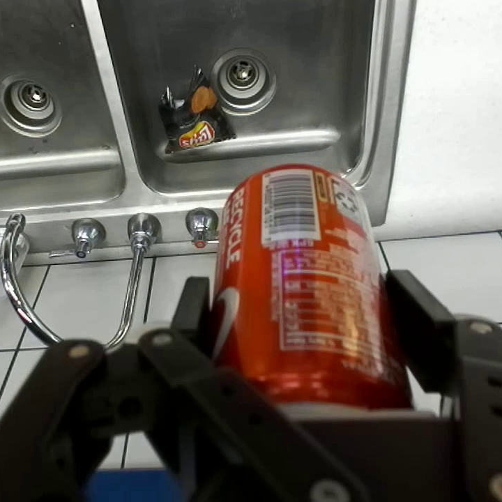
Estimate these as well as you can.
Prompt: Find the true width of the can near (x=302, y=279).
Response: 49mm

Prompt: How far do you reckon the can near (x=302, y=279) is from the sink near (x=111, y=91)?
Response: 673mm

Prompt: For my depth test, please say which of the can near (x=302, y=279) and the sink near (x=111, y=91) is the farther object.
Response: The sink

